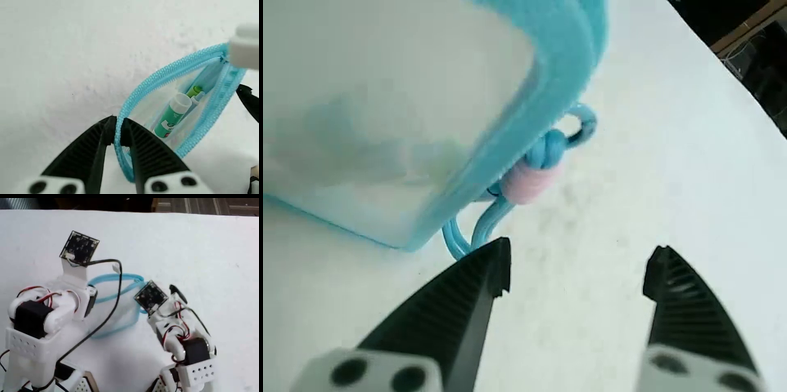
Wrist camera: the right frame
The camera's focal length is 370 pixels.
What distance separates the spot at <465, 369> from the camera? Roughly is fine. Write numbers in words.
Nine centimetres.

Am I right that the spot at <355, 327> is closer to the camera than the spot at <730, 197>, or not? (Y/N)
Y.

Depth reading at the spot at <361, 375>? Roughly is fine. Write numbers in words.
Seven centimetres.

Give me the range from the camera to the spot at <603, 362>. Roughly is fine. Write numbers in words.
Twenty-seven centimetres.

Where along the depth axis is the spot at <447, 295>, counting from the camera? Roughly is fine. Write numbers in words.
Ten centimetres.

How far do you reckon the spot at <603, 362> is from the spot at <730, 197>? Roughly is fine. Write numbers in words.
Twenty-one centimetres.

